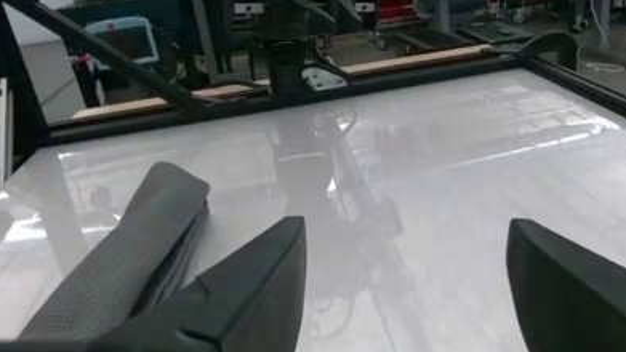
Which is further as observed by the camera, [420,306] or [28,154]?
[28,154]

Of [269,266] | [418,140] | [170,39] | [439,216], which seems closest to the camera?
[269,266]

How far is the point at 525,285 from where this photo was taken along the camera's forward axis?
0.304 ft

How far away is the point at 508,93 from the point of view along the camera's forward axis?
0.68 meters

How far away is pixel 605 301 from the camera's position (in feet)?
0.23

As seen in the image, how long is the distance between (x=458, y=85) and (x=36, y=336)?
24.00 inches

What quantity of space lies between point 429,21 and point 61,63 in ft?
8.91

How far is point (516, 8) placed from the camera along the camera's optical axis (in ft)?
14.03

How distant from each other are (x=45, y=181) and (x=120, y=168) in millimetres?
87

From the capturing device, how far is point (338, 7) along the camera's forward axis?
0.55 metres

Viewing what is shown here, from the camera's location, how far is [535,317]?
0.09 meters

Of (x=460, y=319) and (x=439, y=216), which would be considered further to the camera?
(x=439, y=216)

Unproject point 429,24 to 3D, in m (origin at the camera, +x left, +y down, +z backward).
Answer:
(-0.788, -1.015, -3.378)

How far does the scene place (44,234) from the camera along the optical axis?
51.6cm

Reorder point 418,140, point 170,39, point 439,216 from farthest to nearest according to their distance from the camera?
point 170,39
point 418,140
point 439,216

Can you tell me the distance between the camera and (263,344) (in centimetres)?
7.7

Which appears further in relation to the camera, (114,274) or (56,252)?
(56,252)

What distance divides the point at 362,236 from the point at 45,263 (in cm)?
27.5

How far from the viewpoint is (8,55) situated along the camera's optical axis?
69.5cm

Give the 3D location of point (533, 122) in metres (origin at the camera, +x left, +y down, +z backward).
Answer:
(-0.259, -0.062, -0.584)

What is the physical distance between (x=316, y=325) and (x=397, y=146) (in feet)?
0.93

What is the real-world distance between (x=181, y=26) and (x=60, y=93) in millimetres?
1039

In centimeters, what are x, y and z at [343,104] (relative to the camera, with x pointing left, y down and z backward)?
(-4.5, -10.3, -74.1)
